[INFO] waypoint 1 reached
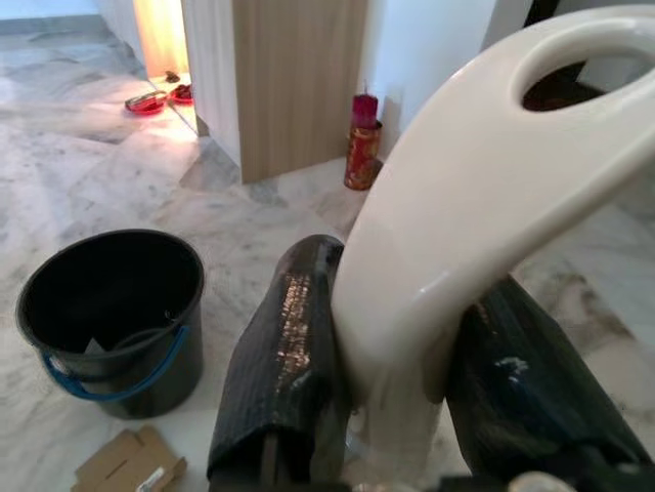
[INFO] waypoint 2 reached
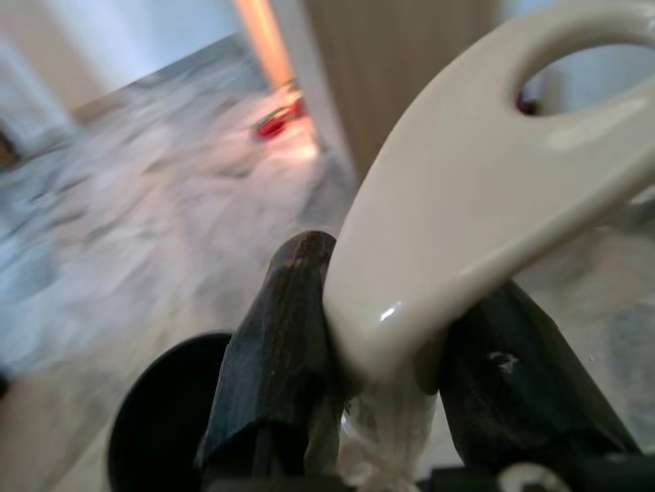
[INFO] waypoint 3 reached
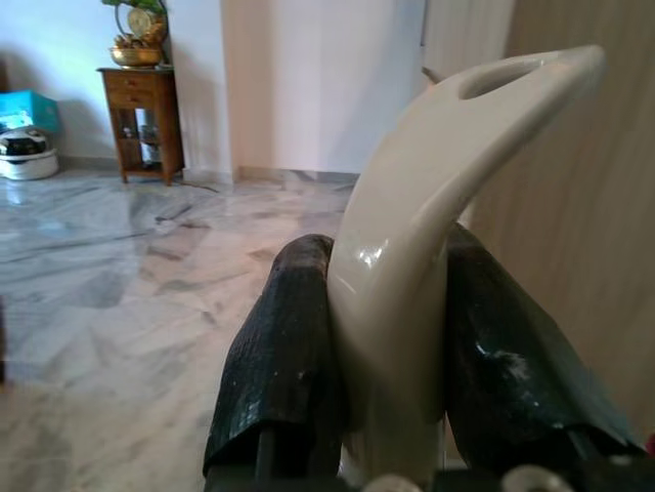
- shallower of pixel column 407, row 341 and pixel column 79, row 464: pixel column 407, row 341
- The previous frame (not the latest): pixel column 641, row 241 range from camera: 0.872 m
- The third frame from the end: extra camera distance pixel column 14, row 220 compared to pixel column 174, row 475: 0.405 m
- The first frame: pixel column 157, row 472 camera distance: 0.749 m
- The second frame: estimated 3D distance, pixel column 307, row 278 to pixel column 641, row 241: 1.046 m
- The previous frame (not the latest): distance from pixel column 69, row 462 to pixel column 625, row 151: 1.163 m
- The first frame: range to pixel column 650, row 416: 0.880 m
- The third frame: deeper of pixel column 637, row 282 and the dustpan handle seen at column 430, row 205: pixel column 637, row 282
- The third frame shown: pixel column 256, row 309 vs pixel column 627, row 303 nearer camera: pixel column 256, row 309
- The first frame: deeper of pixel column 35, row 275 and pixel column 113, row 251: pixel column 113, row 251
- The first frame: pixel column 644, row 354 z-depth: 1.009 m
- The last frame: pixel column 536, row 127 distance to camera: 0.060 m
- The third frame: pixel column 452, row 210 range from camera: 0.057 m
